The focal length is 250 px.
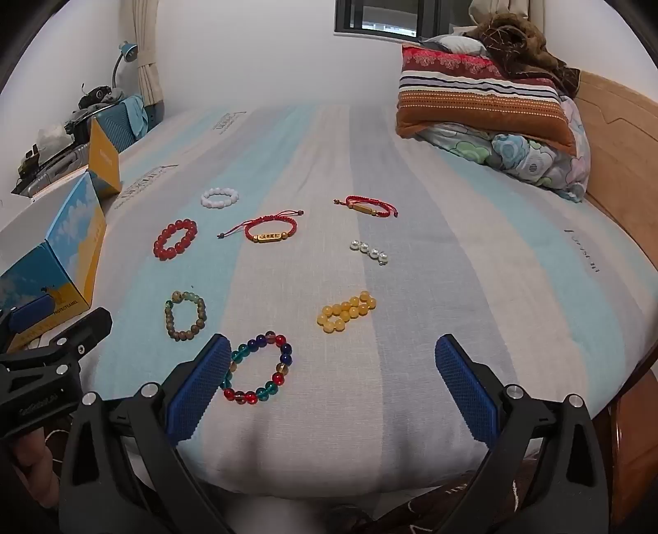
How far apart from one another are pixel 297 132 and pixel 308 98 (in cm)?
48.4

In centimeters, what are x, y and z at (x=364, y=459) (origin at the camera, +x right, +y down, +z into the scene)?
(2.1, 14.0, 14.6)

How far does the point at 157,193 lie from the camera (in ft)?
1.41

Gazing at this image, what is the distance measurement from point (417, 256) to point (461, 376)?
24.0 cm

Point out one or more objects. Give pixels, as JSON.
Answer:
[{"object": "pearl strand", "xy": [369, 251]}, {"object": "multicolour bead bracelet", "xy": [258, 368]}, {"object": "yellow bead bracelet", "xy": [346, 311]}]

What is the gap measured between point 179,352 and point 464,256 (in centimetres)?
36.0

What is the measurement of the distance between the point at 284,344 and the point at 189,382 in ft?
0.46

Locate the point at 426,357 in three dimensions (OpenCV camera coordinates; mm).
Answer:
(82, 81, 210)

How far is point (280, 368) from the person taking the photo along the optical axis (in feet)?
0.64

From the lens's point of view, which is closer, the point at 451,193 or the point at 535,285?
the point at 535,285

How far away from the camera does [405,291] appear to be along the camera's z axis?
0.874 feet

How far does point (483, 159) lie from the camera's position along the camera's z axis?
2.345ft

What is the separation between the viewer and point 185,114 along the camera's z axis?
970 millimetres

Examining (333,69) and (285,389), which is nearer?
(285,389)

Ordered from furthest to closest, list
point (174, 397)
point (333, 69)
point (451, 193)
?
point (333, 69) → point (451, 193) → point (174, 397)

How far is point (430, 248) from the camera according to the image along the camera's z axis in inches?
12.75

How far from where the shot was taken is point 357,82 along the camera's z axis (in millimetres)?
992

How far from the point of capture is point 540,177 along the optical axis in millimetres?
601
